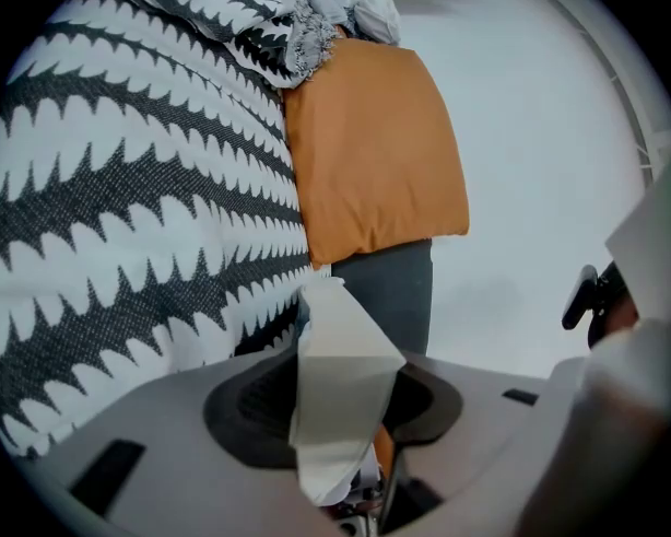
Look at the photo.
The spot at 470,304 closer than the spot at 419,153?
no
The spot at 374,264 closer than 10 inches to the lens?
no
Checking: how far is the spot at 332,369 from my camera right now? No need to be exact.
3 inches
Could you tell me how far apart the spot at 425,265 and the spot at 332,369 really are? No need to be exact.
16 inches
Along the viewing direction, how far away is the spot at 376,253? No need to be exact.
15 inches
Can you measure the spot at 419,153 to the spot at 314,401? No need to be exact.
14 inches
